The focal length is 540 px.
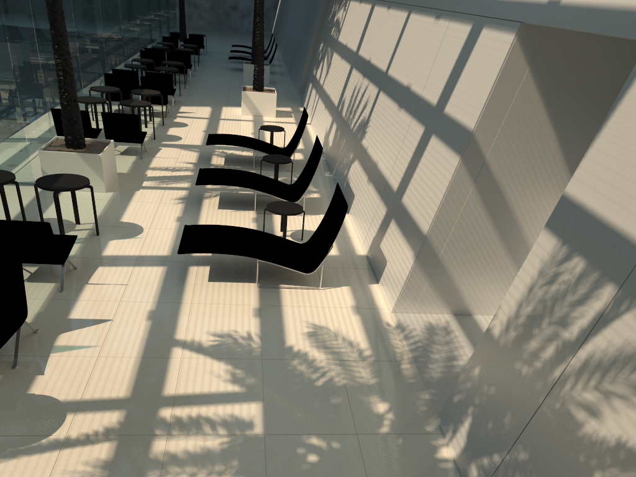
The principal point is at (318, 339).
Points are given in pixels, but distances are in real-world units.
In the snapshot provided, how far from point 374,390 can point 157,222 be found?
4.96 metres

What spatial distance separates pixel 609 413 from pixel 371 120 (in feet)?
25.0

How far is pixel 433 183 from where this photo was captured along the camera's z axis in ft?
20.7

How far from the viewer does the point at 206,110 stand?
15799 millimetres

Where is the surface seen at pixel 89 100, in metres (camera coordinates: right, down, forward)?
(-5.02, -5.25, 11.90)

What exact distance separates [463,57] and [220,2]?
41.1 meters

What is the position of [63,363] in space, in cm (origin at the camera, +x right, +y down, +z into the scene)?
(-249, 23, 530)

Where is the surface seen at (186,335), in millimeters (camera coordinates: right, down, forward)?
(-1435, -46, 5914)

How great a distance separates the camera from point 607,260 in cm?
344

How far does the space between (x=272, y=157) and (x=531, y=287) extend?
739 cm

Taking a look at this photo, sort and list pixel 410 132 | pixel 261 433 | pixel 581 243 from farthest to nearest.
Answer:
1. pixel 410 132
2. pixel 261 433
3. pixel 581 243

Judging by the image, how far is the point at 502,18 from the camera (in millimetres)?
5500

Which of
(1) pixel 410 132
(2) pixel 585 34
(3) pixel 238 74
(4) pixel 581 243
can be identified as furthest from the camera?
(3) pixel 238 74

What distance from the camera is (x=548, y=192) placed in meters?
6.09

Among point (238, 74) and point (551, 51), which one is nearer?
point (551, 51)

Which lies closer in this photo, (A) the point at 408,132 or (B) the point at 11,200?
(A) the point at 408,132

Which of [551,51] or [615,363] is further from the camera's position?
[551,51]

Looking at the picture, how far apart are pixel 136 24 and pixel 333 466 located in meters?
18.6

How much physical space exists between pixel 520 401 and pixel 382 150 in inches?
223

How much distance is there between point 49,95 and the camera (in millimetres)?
11150

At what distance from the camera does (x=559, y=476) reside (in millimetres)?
3454

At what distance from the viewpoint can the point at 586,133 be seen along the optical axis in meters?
5.77

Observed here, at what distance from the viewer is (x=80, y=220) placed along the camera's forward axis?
8269mm
